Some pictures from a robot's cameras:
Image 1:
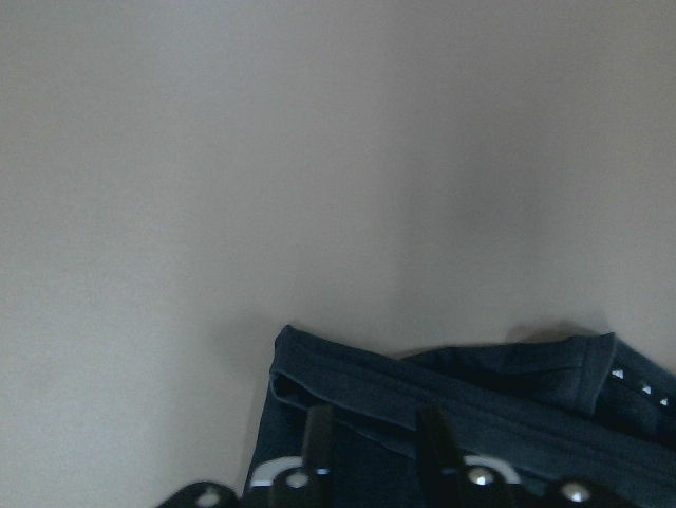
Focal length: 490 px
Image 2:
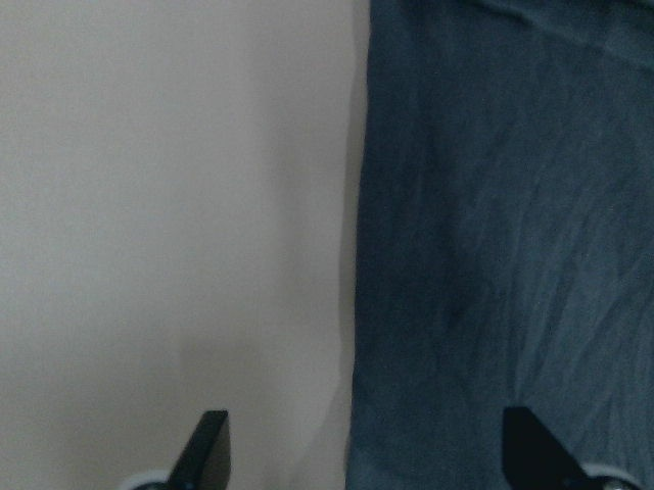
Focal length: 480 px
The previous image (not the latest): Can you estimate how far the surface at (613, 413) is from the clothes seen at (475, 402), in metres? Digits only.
0.086
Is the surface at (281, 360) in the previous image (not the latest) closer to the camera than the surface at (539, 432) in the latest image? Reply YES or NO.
NO.
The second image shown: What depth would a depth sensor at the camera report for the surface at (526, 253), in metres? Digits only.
0.244
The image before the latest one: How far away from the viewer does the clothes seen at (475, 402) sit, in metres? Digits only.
0.240
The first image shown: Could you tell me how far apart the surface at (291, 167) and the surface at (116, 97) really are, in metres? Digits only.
0.098
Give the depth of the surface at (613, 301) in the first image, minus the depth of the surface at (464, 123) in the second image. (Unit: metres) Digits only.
0.058
